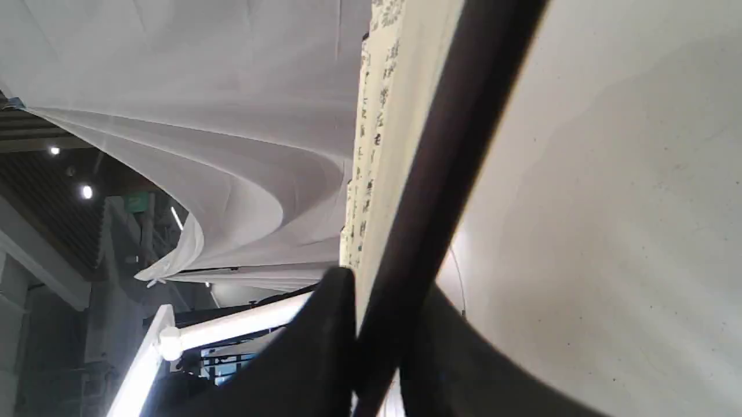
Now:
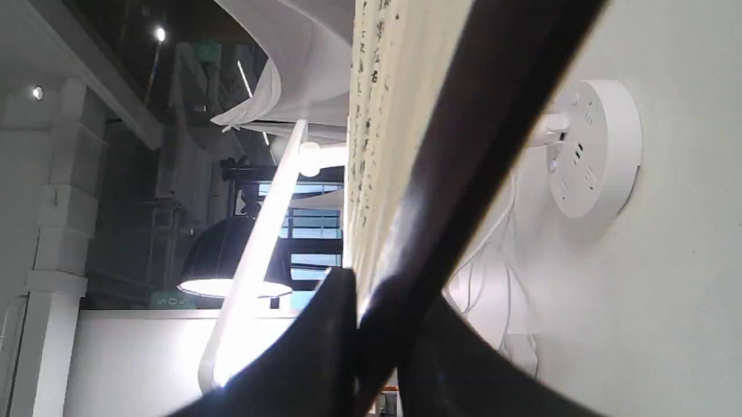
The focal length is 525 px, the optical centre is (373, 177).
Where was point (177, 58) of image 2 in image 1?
[106, 212]
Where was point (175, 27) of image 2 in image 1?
[102, 183]
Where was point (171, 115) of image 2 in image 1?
[101, 271]
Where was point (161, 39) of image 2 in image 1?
[88, 197]
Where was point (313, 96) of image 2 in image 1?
[241, 239]
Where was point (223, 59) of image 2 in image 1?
[156, 206]
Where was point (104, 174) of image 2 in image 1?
[26, 346]
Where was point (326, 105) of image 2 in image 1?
[256, 245]
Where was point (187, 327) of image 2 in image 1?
out of view
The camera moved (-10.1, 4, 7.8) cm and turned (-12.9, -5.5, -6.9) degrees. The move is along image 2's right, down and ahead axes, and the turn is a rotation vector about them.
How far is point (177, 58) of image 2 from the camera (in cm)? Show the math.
Same point in image 1: (106, 212)
Lens distortion: small
Without the rotation = (106, 212) rotated by (12.9, 5.5, 6.9) degrees = (168, 66)
Disparity in x = 168 - 177 = -9 px, too small to triangulate
Depth by eye: about 460.2 cm
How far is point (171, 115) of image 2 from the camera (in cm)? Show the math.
Same point in image 1: (101, 271)
Lens distortion: small
Without the rotation = (101, 271) rotated by (12.9, 5.5, 6.9) degrees = (162, 122)
Disparity in x = 162 - 171 = -9 px, too small to triangulate
Depth by eye: about 450.3 cm
